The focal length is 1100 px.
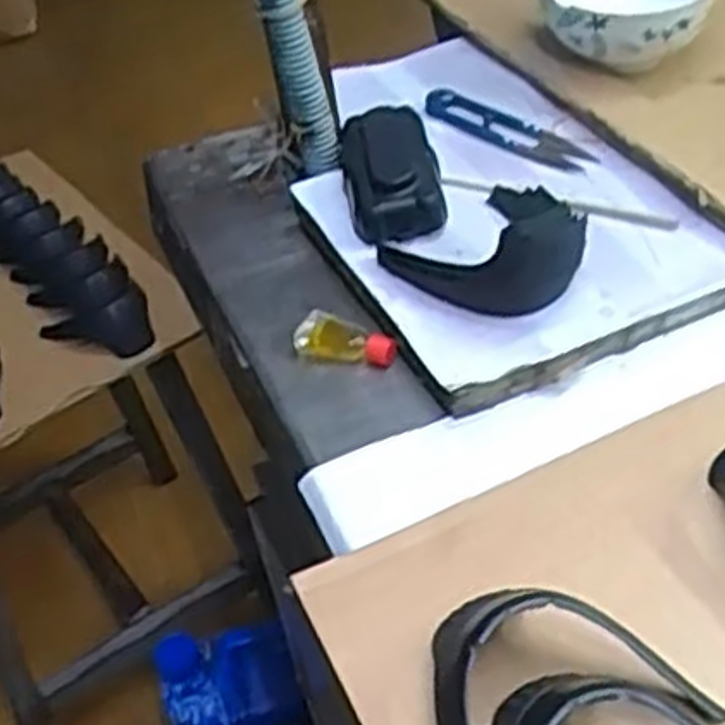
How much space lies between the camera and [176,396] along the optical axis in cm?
149.7

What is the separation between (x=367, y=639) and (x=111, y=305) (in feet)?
2.044

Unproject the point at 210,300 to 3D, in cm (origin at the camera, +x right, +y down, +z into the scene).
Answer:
(-8.6, -3.5, 63.0)

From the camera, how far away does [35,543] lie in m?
1.419

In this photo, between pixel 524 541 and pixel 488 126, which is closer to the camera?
pixel 524 541

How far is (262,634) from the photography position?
1.054 m

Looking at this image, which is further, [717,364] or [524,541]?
[717,364]

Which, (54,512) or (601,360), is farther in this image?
(54,512)

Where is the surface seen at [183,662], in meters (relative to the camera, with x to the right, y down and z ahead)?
(-0.170, 0.284, 1.060)

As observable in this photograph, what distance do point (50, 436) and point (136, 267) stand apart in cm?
52.7

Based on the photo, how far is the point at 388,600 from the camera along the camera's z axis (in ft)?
1.476

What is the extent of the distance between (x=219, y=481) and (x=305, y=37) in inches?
42.32

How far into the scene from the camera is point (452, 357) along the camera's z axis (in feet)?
1.748

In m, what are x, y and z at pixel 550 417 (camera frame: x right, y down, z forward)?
(0.093, 0.027, 0.546)

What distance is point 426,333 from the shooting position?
21.59 inches

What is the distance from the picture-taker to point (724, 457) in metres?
0.475

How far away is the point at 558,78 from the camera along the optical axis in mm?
686

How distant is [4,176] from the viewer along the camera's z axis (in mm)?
1179

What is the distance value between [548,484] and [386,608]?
9.2cm

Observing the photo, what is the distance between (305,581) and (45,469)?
110.3 cm

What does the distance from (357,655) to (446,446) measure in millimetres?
134

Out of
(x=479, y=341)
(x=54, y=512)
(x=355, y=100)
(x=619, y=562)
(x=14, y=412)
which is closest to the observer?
(x=619, y=562)

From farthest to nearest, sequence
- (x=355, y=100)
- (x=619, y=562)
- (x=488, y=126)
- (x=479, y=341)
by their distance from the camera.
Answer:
1. (x=355, y=100)
2. (x=488, y=126)
3. (x=479, y=341)
4. (x=619, y=562)
